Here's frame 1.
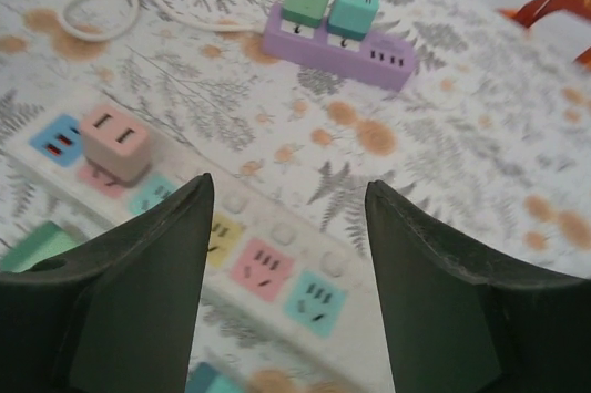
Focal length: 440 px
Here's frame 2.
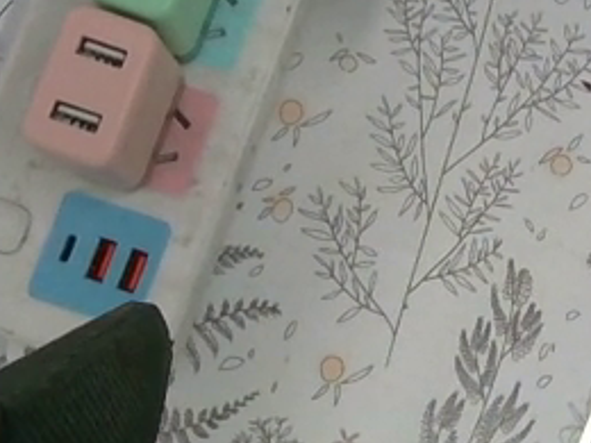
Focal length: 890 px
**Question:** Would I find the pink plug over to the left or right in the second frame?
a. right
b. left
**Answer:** b. left

